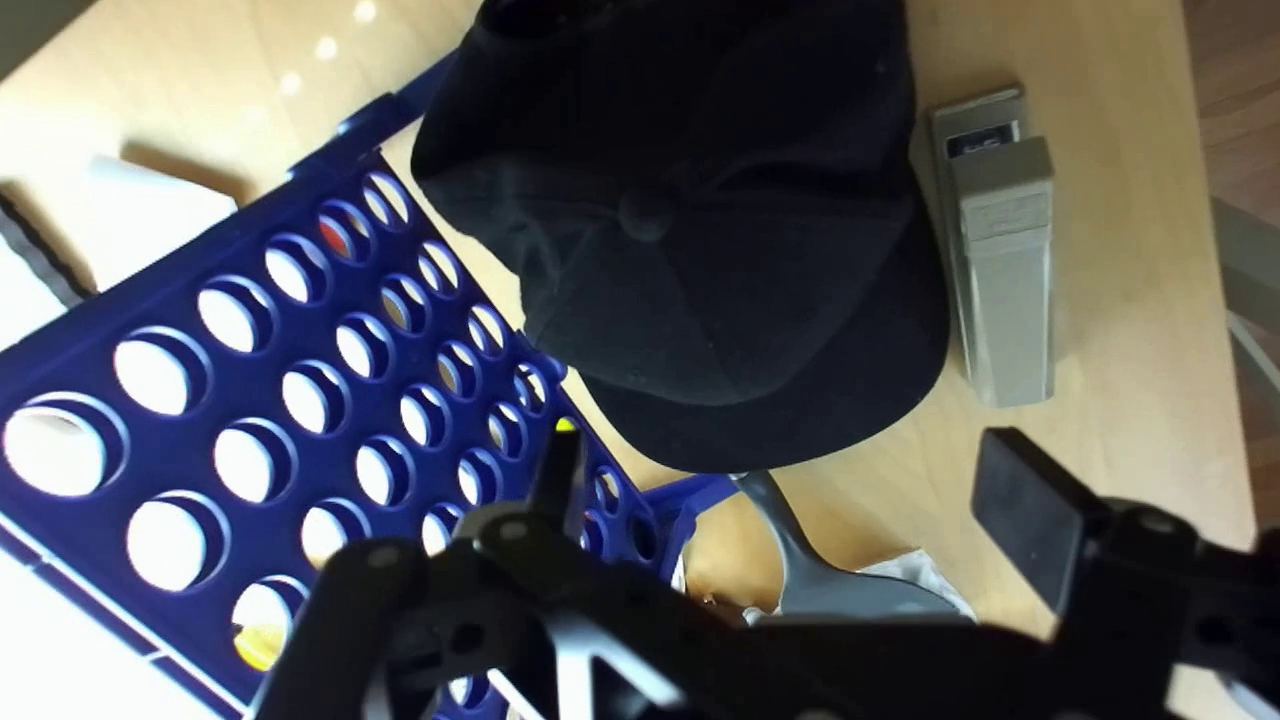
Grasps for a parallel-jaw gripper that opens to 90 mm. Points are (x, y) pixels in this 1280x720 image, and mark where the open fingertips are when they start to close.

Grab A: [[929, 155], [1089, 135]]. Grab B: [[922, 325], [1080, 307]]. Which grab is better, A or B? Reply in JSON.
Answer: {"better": "B", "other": "off_balance"}

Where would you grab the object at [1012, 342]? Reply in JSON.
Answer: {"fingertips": [[925, 286], [1067, 260]]}

